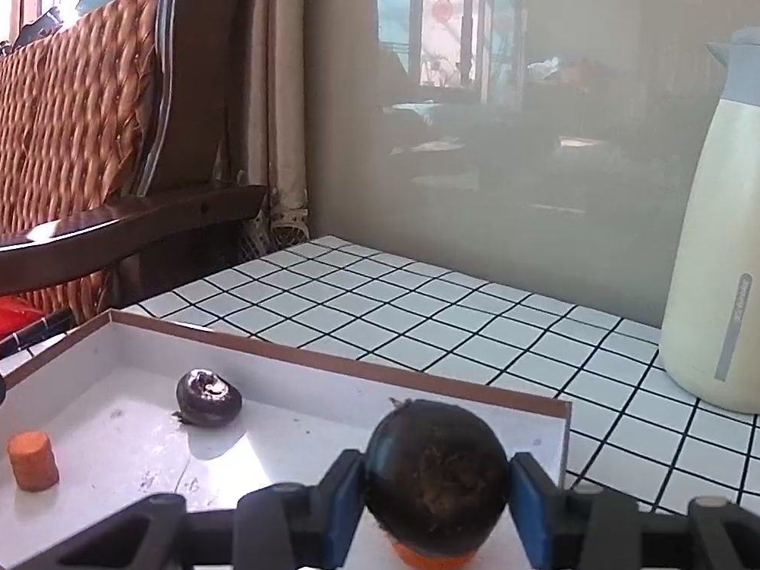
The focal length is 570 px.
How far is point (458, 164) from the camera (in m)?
0.594
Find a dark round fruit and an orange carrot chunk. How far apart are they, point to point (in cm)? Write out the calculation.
Dark round fruit: pixel (437, 484), depth ~ 12.0 cm
Orange carrot chunk: pixel (28, 450), depth ~ 25.0 cm
Difference across the image ~ 23.2 cm
Depth difference = 25.0 - 12.0 = 13.0 cm
Distance = sqrt(difference across the image**2 + depth difference**2) = sqrt(23.2**2 + 13.0**2) = 26.6 cm
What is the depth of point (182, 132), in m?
0.594
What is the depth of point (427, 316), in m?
0.493
